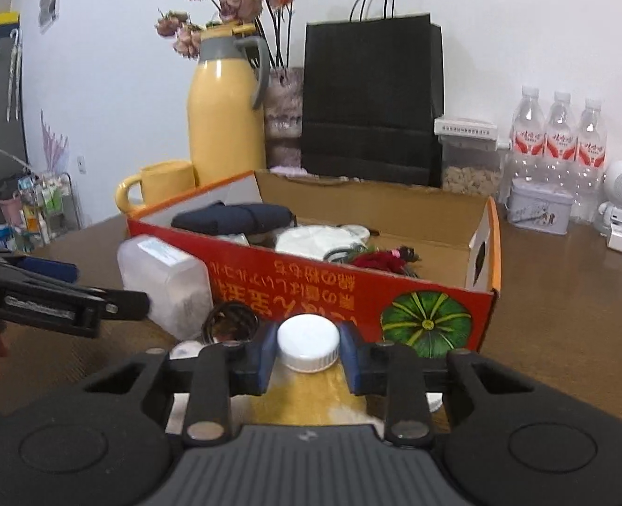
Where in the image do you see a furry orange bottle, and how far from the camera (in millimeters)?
[306,394], 112 millimeters

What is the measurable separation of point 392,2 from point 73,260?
70.9 cm

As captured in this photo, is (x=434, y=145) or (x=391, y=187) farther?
(x=434, y=145)

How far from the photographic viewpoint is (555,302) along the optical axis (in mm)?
285

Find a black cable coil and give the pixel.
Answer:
(231, 321)

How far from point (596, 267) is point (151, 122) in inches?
48.02

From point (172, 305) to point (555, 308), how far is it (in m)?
0.34

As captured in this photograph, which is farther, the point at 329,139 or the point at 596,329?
the point at 329,139

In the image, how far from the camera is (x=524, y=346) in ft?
0.77

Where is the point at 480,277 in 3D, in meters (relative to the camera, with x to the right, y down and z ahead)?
(0.130, 0.019, 0.246)

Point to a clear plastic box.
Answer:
(165,282)

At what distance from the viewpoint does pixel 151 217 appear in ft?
1.09

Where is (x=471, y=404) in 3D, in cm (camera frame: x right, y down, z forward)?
(3.4, 3.3, 6.4)

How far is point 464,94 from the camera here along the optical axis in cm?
55.7

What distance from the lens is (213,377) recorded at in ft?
0.25

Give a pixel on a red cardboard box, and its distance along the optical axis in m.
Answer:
[292,277], 0.236 m

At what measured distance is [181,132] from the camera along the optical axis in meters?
0.96

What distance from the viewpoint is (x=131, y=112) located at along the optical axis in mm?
1060

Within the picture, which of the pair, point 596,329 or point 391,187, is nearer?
point 596,329

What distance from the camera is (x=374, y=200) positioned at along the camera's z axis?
0.42 m

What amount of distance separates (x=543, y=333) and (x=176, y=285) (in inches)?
11.72
